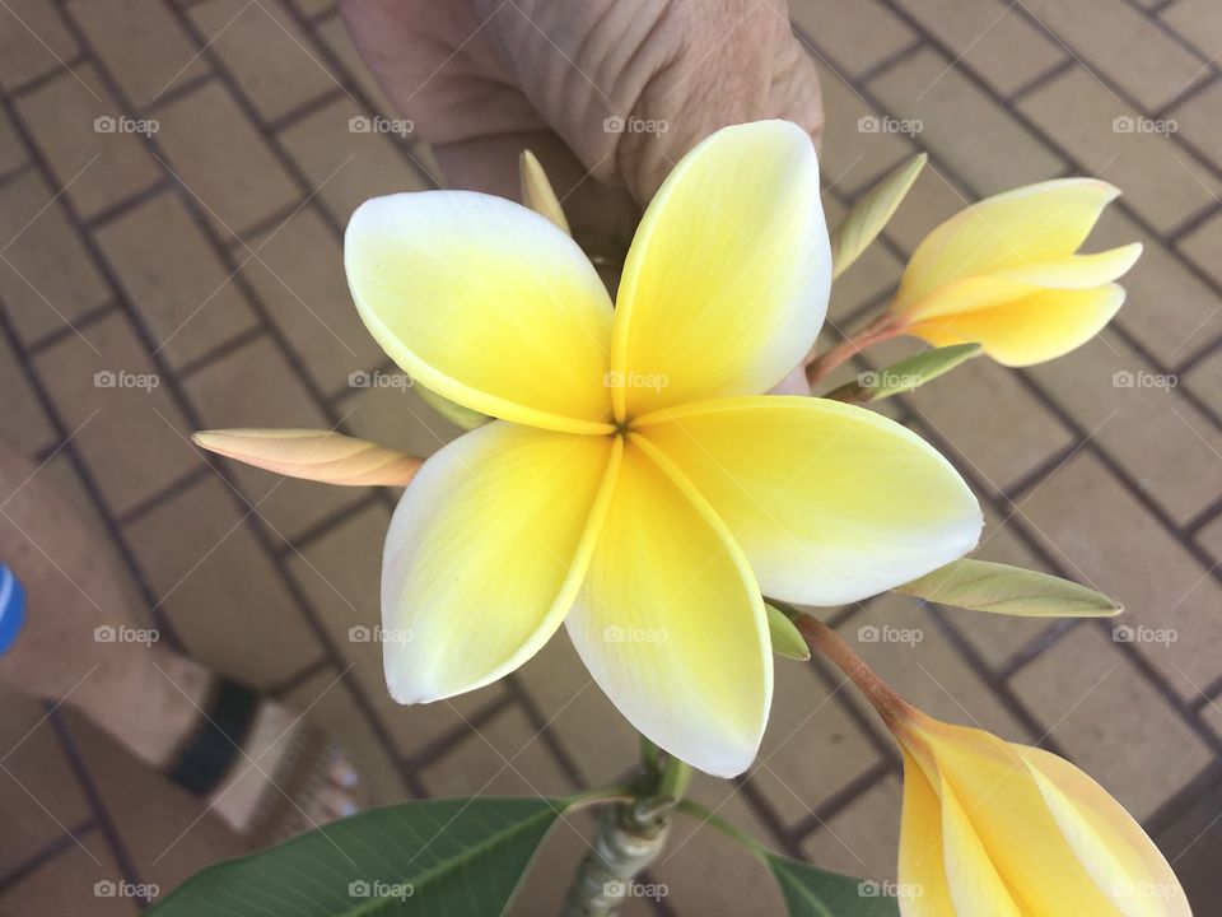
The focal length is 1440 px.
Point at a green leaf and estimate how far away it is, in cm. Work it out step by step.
Position in the image: (1010, 591)
Edges: (898, 586), (1119, 606)
Size in pixels = √((1119 − 898)² + (606 − 586)²) = 222 px
True size ≈ 3.2 cm
Distance from the camera = focal length × true size / size in pixels = 1440 × 3.2 / 222 = 20.8 cm
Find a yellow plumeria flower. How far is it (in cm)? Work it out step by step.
Position in the image: (635, 447)
Edges: (493, 198), (763, 727)
Size in pixels = √((763 − 493)² + (727 − 198)²) = 594 px
True size ≈ 8.0 cm
Distance from the camera = focal length × true size / size in pixels = 1440 × 8.0 / 594 = 19.4 cm
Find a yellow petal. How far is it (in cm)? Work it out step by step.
Position in the image: (820, 493)
Edges: (634, 424), (970, 547)
Size in pixels = √((970 − 634)² + (547 − 424)²) = 358 px
True size ≈ 4.7 cm
Distance from the camera = focal length × true size / size in pixels = 1440 × 4.7 / 358 = 18.9 cm
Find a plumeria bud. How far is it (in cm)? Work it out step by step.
Position in the image: (1017, 275)
Edges: (892, 316), (1137, 242)
Size in pixels = √((1137 − 892)² + (316 − 242)²) = 256 px
True size ≈ 4.2 cm
Distance from the camera = focal length × true size / size in pixels = 1440 × 4.2 / 256 = 23.6 cm
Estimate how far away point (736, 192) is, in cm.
19.6
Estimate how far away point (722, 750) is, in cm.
18.4
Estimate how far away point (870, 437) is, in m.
0.187
